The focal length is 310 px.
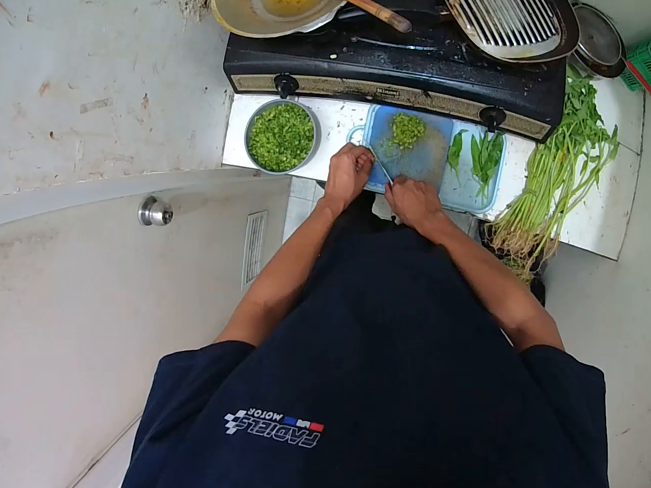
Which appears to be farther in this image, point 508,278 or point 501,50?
point 501,50

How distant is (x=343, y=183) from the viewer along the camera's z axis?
0.568 metres

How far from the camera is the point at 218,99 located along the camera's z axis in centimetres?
65.3

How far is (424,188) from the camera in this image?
570 millimetres

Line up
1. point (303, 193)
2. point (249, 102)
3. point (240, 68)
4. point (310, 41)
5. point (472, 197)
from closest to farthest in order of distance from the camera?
1. point (310, 41)
2. point (240, 68)
3. point (472, 197)
4. point (249, 102)
5. point (303, 193)

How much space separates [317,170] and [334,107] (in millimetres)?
153

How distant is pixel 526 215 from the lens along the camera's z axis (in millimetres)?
587

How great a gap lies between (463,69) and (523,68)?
0.126 m

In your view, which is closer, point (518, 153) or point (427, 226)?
point (427, 226)

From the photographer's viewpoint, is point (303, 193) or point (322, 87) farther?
point (303, 193)

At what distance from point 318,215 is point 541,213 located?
51.3 centimetres

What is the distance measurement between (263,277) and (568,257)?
0.959 meters

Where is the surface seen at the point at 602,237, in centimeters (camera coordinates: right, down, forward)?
(72.3, -2.3, 57.1)

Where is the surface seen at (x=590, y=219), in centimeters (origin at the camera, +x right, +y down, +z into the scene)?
(66.4, -6.7, 56.9)

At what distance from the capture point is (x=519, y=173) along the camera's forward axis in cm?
59.4

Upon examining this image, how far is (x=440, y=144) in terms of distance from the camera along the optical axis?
596 millimetres

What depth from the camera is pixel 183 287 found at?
78.8 cm

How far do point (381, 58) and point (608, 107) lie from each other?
625mm

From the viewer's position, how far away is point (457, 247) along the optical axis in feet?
1.506

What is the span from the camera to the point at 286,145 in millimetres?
639

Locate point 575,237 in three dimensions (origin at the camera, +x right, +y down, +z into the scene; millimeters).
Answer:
(620, -19, 589)

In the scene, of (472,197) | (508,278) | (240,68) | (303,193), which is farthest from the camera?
(303,193)

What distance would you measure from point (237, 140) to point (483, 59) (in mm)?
594
